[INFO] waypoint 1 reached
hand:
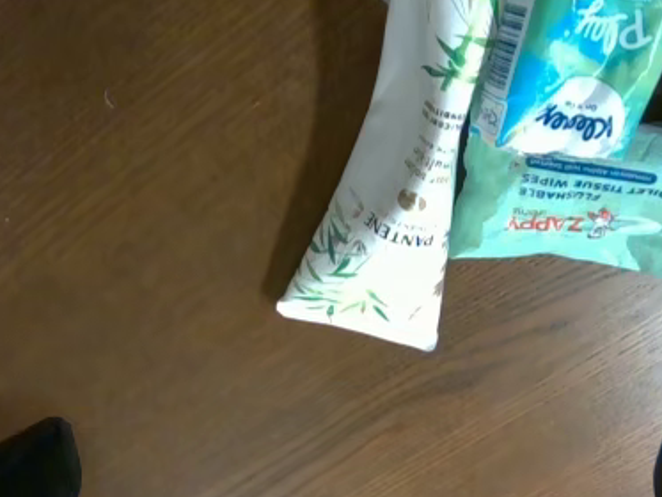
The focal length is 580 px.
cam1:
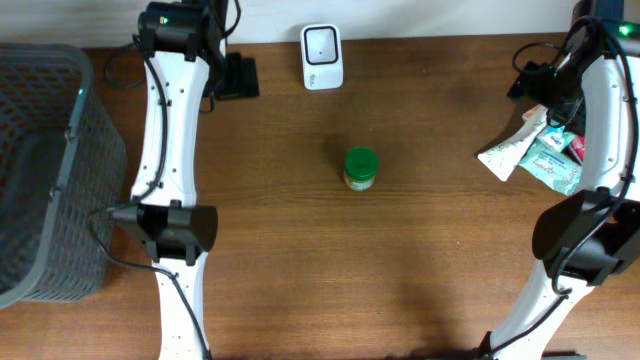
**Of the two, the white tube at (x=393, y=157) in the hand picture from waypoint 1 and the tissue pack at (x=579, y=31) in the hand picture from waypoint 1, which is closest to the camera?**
tissue pack

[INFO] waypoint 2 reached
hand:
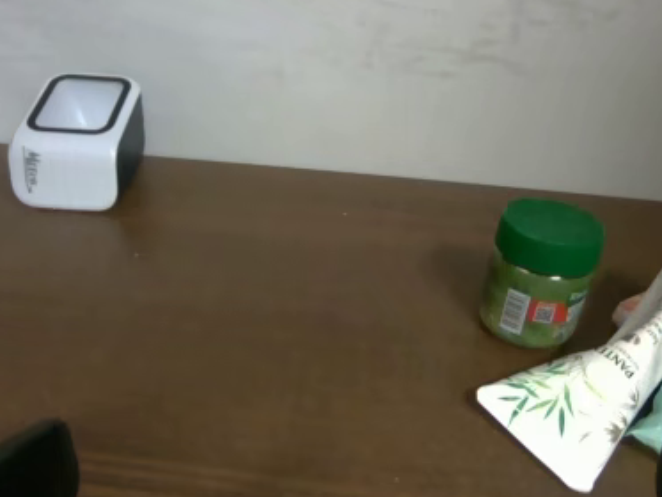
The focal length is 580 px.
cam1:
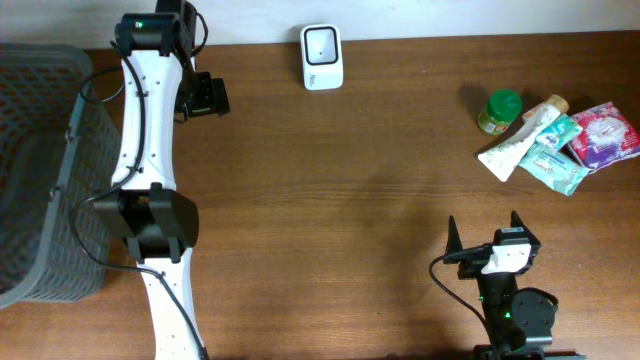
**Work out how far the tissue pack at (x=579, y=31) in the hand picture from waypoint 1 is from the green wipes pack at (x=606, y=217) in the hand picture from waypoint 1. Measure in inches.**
3

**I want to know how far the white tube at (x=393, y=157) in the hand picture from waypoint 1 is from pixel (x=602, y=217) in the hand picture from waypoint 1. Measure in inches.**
4

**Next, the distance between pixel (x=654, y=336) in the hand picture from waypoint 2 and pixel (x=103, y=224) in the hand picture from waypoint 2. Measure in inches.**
17

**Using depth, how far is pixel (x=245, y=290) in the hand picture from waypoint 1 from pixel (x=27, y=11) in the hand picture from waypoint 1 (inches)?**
6

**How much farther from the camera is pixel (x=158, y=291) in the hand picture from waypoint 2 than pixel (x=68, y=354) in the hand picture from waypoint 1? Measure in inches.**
5

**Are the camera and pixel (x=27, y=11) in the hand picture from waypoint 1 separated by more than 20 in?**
No.

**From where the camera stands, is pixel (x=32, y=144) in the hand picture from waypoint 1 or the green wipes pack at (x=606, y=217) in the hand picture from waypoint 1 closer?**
green wipes pack at (x=606, y=217) in the hand picture from waypoint 1

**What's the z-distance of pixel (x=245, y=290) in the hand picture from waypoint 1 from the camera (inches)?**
11

